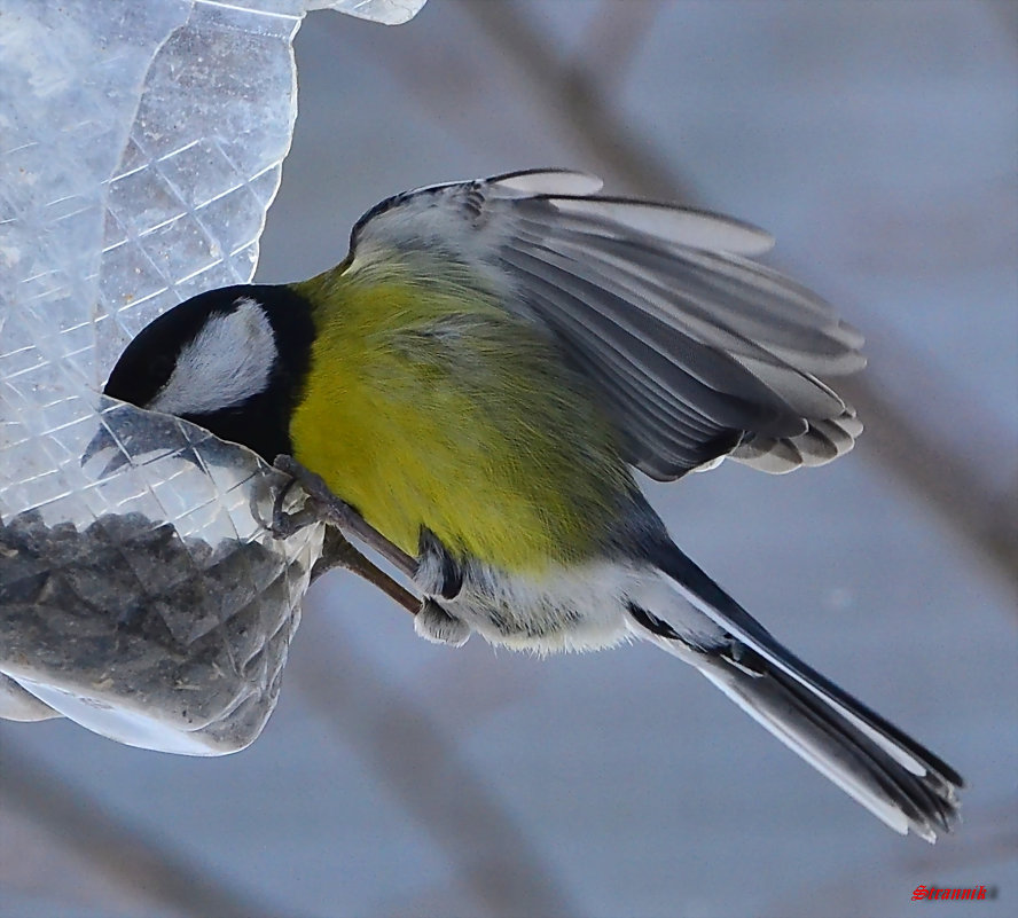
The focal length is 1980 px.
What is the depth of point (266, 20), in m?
0.286
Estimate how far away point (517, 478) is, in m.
0.301
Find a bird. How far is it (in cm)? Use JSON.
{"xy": [550, 430], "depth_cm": 30.3}
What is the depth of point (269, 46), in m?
0.292
